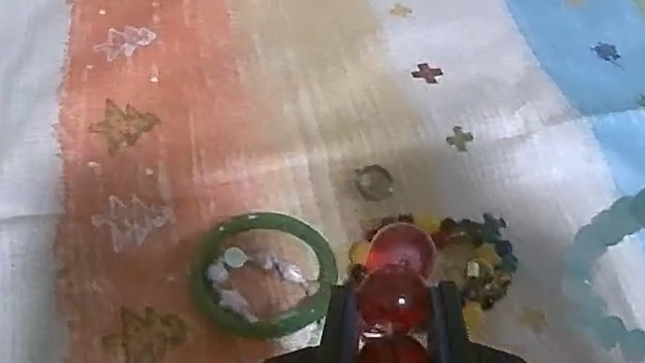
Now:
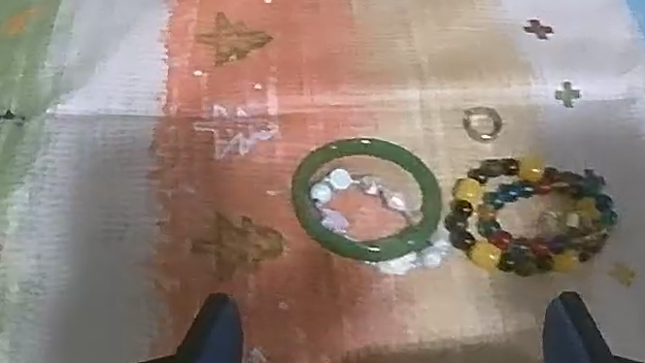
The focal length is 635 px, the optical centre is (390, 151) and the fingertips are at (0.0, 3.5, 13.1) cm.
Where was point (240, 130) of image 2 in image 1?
[136, 219]
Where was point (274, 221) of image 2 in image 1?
[176, 308]
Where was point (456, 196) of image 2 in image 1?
[353, 260]
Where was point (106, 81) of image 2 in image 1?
[7, 183]
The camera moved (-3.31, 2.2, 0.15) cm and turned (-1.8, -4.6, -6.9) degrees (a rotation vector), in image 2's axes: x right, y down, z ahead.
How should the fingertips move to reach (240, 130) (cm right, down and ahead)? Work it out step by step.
Same point in image 1: (136, 219)
Lens distortion: too large to triangulate
Depth ≈ 32.3 cm
Right of the camera ≈ -7.8 cm
Down from the camera ≈ -1.1 cm
From the fingertips = (right, down, depth) - fingertips = (-7.8, -1.1, 32.3) - (0.0, 3.5, 13.1) = (-7.8, -4.6, 19.2) cm
Between the fingers? no
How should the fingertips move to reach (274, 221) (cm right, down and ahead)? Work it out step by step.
Same point in image 1: (176, 308)
Lens distortion: too large to triangulate
Depth ≈ 29.7 cm
Right of the camera = (x - centre x) * depth / focal length = (274 - 390) * 29.7 / 635 = -5.4 cm
Down from the camera = (y - centre y) * depth / focal length = (221 - 151) * 29.7 / 635 = 3.3 cm
From the fingertips = (right, down, depth) - fingertips = (-5.4, 3.3, 29.7) - (0.0, 3.5, 13.1) = (-5.4, -0.2, 16.6) cm
Between the fingers? no
